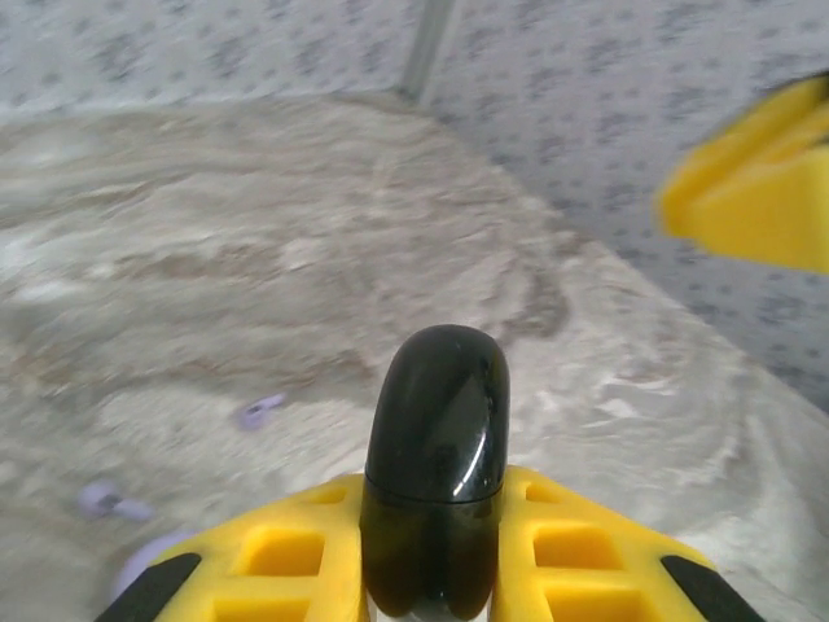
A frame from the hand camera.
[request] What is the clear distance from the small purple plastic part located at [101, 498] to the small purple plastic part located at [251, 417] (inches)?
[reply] 2.5
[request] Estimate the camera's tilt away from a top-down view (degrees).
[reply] 49
